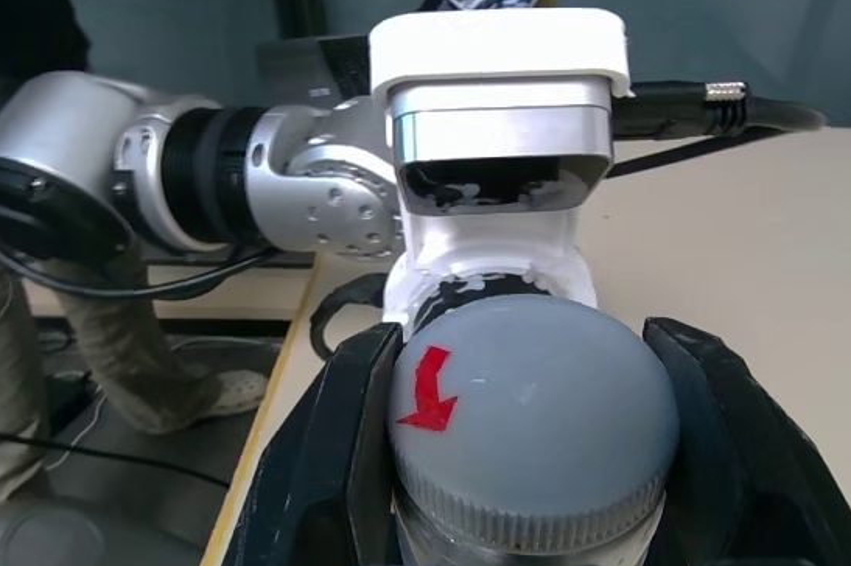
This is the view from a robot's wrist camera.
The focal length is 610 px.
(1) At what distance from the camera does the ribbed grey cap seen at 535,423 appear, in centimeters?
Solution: 10 centimeters
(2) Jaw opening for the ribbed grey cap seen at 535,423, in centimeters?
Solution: 5 centimeters
